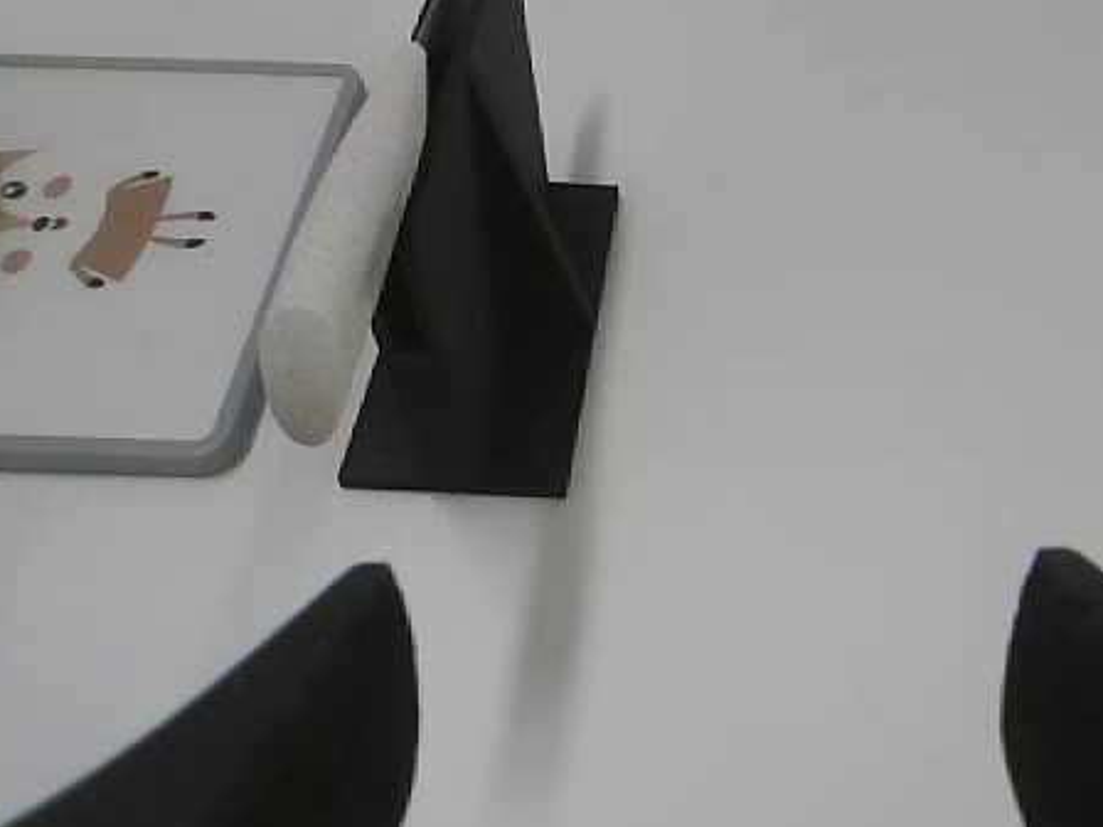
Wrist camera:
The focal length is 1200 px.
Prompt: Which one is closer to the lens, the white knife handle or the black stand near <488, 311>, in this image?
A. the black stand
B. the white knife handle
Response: B

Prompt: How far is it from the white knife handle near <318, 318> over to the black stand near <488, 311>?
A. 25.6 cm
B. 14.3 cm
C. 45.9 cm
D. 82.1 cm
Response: B

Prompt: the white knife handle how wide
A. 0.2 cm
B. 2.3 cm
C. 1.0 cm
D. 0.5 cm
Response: B

